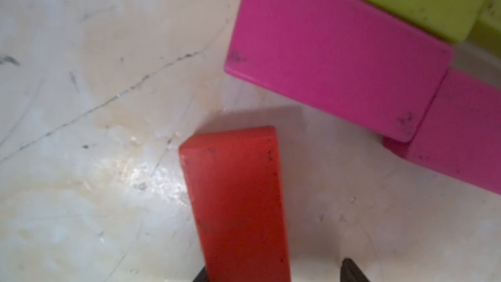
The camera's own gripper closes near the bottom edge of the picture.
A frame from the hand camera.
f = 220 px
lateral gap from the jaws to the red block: left by 0.013 m
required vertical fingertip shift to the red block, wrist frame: up by 0.037 m
